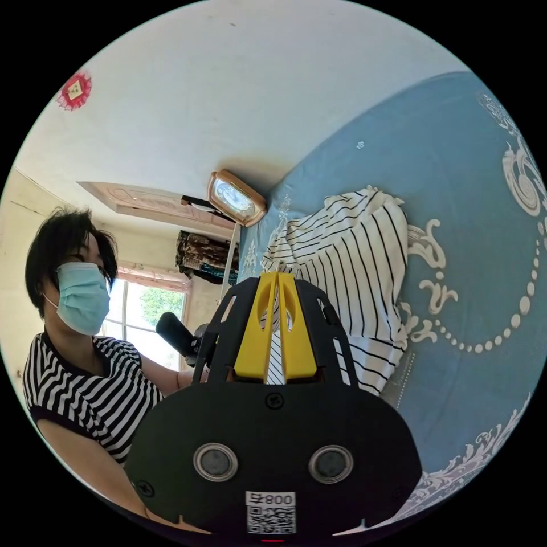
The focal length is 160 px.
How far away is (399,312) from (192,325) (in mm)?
4029

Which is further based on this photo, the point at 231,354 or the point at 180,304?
the point at 180,304

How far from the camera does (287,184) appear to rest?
2.422 ft

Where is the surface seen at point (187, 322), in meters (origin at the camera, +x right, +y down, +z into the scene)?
(-2.073, 1.034, 3.351)

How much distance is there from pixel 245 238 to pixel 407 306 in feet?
4.170

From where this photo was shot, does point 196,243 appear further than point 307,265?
Yes

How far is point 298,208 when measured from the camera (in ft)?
1.981

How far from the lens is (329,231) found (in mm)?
404

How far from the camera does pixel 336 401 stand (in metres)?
0.044

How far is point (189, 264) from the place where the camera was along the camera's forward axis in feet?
8.313

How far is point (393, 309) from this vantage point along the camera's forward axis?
8.59 inches

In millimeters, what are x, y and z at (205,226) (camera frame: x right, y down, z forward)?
(-1106, -833, 2335)

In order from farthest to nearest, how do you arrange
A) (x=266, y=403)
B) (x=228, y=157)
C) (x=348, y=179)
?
(x=228, y=157)
(x=348, y=179)
(x=266, y=403)

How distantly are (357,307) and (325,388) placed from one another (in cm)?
29.0

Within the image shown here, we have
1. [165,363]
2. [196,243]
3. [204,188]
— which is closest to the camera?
[204,188]

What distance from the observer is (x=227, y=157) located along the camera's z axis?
0.698 meters

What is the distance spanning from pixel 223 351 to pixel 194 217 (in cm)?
251.8

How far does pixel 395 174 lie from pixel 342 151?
0.786 feet

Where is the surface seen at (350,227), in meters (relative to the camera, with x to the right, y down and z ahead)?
(0.175, -0.119, 0.339)

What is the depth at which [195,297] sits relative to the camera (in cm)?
339.3

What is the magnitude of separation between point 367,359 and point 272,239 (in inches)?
27.41

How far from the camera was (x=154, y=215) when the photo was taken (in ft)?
6.508

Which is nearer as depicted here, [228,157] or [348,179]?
[348,179]
